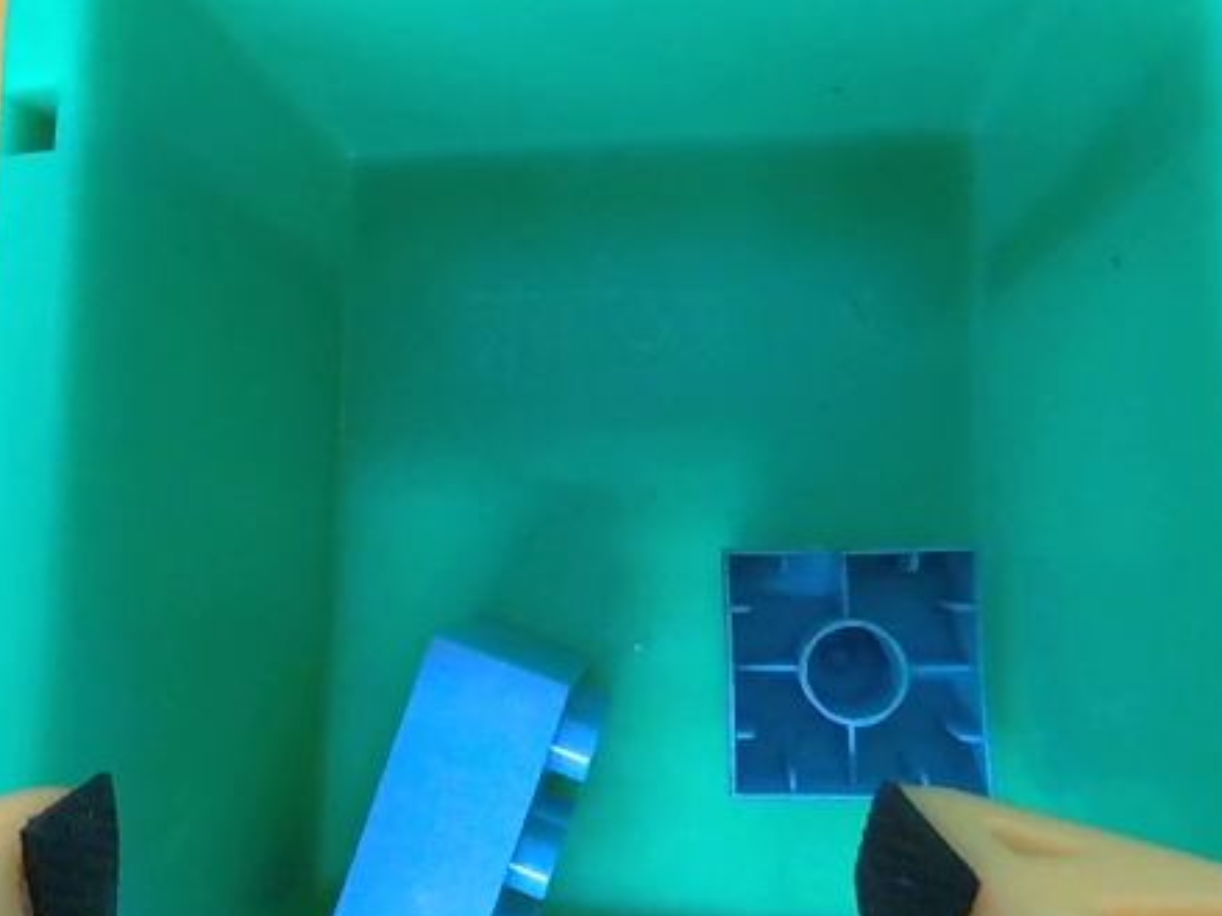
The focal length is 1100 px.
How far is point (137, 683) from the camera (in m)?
0.12
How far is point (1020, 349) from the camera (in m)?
0.14
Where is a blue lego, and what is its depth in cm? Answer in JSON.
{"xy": [858, 689], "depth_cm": 14.0}
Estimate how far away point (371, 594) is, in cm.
17.4
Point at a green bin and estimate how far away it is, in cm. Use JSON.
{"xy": [563, 179], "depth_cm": 17.4}
